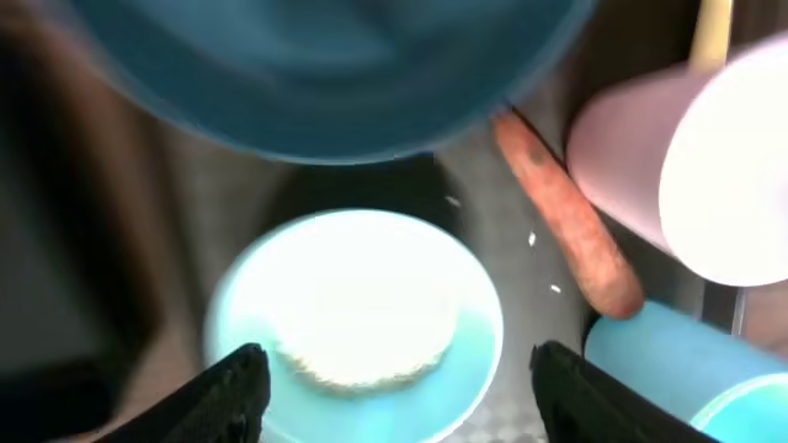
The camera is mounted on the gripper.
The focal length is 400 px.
Q: How far back from the lens is the light-blue bowl at (414,414) (metres)?
A: 0.196 m
Q: sideways and vertical correction to aim the gripper at the light-blue bowl at (414,414) (metres)?
A: right: 0.009 m; down: 0.099 m
